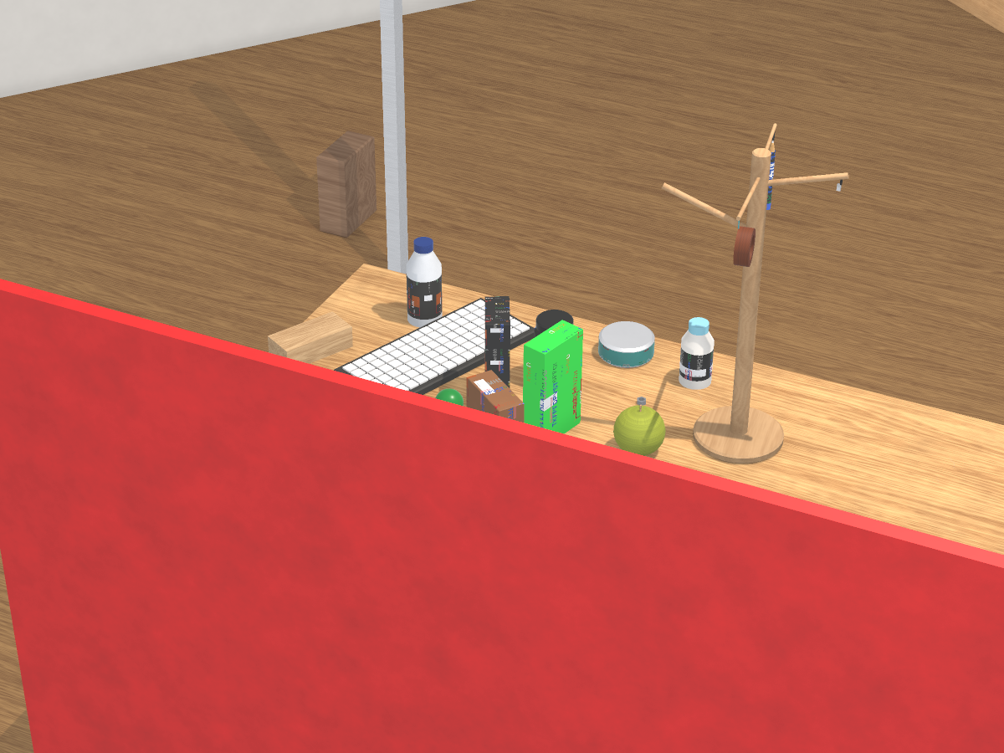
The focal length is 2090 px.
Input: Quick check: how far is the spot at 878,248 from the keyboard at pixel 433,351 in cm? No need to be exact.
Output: 215
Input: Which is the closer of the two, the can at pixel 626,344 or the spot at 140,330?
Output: spot at 140,330
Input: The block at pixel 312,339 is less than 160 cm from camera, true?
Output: no
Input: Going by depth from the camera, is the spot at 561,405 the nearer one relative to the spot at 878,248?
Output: yes
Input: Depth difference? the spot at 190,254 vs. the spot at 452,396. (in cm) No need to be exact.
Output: 198
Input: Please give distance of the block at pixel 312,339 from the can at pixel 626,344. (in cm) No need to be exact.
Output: 47
